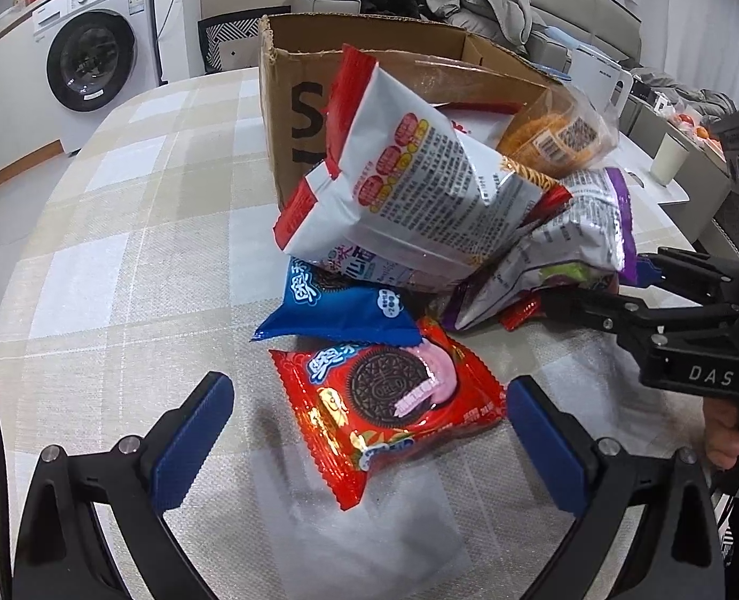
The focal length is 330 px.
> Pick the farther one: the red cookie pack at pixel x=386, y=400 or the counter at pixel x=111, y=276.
the counter
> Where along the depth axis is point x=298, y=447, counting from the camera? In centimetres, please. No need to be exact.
15 centimetres
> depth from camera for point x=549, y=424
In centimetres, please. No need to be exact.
8 centimetres
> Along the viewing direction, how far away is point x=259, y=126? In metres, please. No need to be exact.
0.30 metres
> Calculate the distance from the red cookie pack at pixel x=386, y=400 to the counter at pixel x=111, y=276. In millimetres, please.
206 millimetres
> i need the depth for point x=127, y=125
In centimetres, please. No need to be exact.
31 centimetres
